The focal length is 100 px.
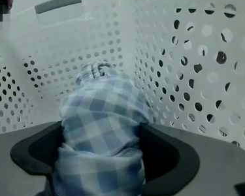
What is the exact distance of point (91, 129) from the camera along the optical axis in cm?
7.5

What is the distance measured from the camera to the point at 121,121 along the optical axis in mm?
82

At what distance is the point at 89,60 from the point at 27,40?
131mm

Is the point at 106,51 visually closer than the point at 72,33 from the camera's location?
No

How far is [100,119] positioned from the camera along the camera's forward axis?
7.9cm

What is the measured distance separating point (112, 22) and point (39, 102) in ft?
0.803

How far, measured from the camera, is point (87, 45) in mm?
161

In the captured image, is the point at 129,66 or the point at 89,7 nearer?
the point at 89,7

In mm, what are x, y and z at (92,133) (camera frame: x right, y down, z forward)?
(-22, 28, 74)

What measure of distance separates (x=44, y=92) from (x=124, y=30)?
0.748 ft

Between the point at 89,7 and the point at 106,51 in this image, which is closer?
the point at 89,7

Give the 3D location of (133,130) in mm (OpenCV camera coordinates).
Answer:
(10, 28, 85)

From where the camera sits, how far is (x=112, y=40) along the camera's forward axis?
0.171 meters

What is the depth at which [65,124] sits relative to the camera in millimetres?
75

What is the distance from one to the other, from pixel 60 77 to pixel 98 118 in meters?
0.163

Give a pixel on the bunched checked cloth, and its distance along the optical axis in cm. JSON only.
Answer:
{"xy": [101, 115], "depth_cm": 8.0}

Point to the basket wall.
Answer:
[204, 37]

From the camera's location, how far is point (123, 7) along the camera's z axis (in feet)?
0.440

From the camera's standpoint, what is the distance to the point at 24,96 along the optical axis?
14.7 centimetres
